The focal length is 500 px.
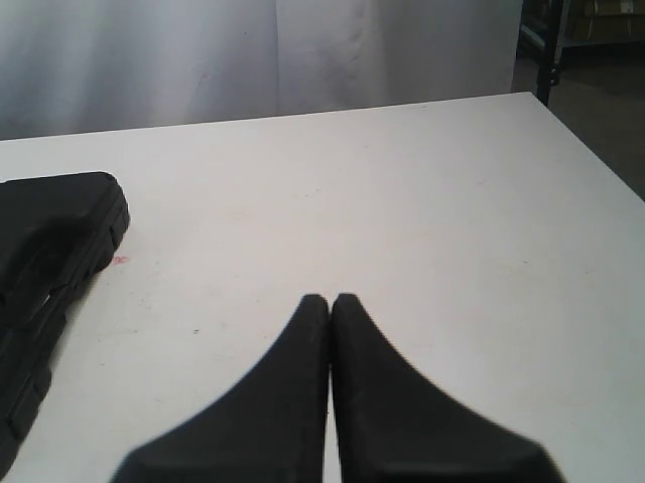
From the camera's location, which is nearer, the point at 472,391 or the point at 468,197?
the point at 472,391

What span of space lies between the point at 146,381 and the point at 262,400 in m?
0.294

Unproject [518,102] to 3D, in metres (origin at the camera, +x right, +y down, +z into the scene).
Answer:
(0.258, -0.156, 0.654)

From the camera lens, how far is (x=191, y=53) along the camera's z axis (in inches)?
30.03

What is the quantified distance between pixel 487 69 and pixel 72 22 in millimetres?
636

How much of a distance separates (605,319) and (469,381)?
0.113m

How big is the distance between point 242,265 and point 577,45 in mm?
2883

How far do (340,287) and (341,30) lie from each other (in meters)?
0.494

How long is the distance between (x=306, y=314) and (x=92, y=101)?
2.660ft

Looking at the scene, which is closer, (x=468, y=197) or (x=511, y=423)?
(x=511, y=423)

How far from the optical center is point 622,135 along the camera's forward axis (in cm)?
197.6

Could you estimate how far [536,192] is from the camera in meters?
0.479

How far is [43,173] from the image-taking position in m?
0.584

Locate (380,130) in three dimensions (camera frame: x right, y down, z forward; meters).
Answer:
(0.073, -0.113, 0.616)

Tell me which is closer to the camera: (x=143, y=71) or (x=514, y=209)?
(x=514, y=209)

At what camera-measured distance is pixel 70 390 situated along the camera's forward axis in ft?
1.085

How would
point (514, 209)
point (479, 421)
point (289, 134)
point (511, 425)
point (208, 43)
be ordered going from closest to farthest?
point (479, 421), point (511, 425), point (514, 209), point (289, 134), point (208, 43)

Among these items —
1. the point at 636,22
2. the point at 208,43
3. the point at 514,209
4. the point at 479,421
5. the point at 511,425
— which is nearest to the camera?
the point at 479,421

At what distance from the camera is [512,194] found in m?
0.480

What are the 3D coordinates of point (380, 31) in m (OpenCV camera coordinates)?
(0.090, -0.287, 0.755)

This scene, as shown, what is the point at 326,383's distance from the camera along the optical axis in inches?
3.94

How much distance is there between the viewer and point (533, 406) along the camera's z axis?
0.298 m

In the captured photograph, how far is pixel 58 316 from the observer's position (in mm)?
347
